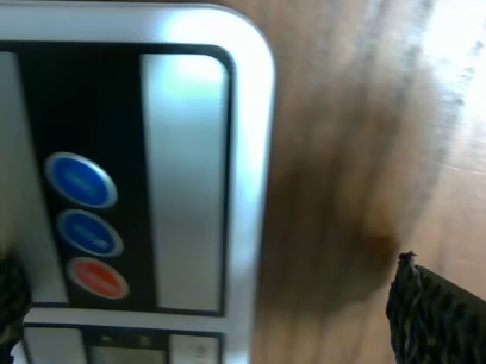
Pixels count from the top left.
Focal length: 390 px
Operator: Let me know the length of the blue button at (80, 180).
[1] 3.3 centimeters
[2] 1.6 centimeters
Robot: [2]
